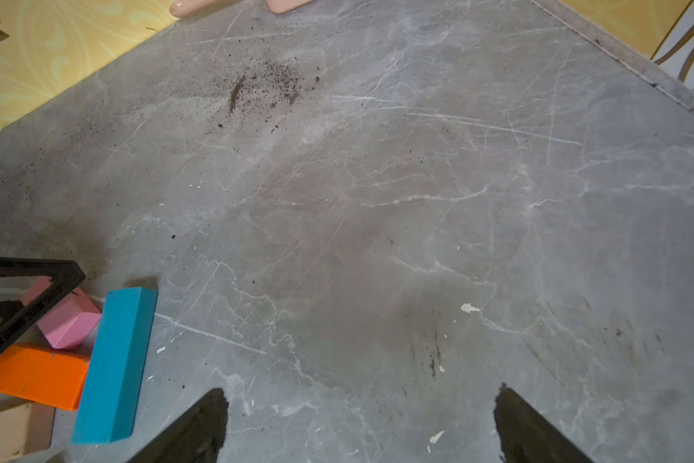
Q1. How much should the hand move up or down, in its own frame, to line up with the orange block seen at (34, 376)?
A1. 7.4cm down.

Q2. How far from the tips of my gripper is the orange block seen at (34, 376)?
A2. Approx. 25.0cm.

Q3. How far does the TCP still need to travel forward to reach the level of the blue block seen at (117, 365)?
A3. Approx. 6.6cm.

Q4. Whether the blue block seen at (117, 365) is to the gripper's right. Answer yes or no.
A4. No.

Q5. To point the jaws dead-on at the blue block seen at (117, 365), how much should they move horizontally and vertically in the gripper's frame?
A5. 15.9cm left / 5.9cm down.

